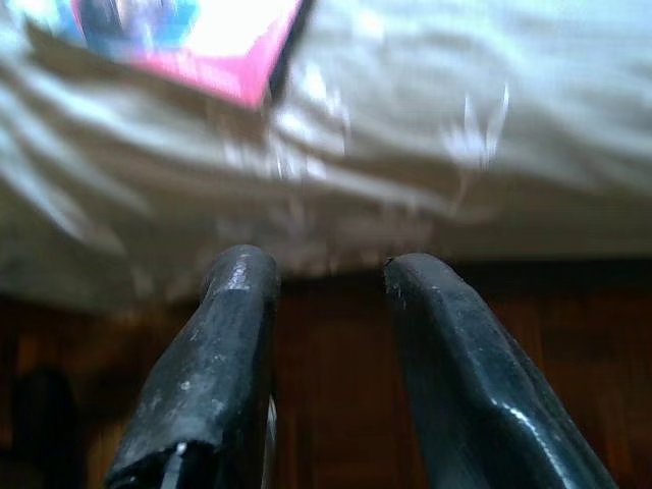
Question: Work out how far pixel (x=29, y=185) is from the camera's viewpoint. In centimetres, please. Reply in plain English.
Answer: Pixel (x=29, y=185) lies at roughly 22.3 cm from the camera.

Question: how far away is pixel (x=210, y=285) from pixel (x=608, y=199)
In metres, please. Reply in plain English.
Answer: The distance from pixel (x=608, y=199) to pixel (x=210, y=285) is 0.275 m.

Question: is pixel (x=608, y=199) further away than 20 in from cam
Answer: Nope.

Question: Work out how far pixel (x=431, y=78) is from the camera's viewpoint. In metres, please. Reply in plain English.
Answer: In camera coordinates, pixel (x=431, y=78) has a depth of 0.215 m.

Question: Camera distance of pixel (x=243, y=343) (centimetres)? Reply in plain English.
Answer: Relative to the camera, pixel (x=243, y=343) sits at a depth of 6.1 cm.

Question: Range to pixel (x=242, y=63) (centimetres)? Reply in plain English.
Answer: Pixel (x=242, y=63) has a depth from the camera of 20.8 cm.

